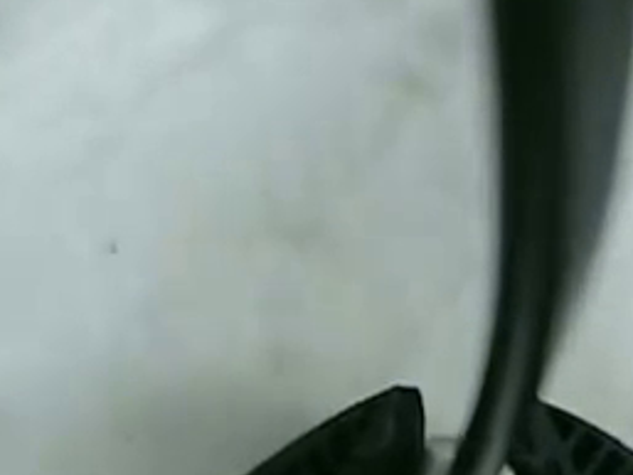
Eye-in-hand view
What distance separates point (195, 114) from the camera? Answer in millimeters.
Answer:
188 millimeters, roughly.
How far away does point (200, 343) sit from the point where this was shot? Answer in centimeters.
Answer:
About 17.7 centimeters.
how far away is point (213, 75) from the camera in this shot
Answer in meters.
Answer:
The camera is 0.190 meters from point (213, 75).
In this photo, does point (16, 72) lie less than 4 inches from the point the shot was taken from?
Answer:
no
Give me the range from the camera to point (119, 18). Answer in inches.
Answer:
I'd say 7.7 inches.
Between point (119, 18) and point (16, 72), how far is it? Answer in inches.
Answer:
About 0.7 inches apart.
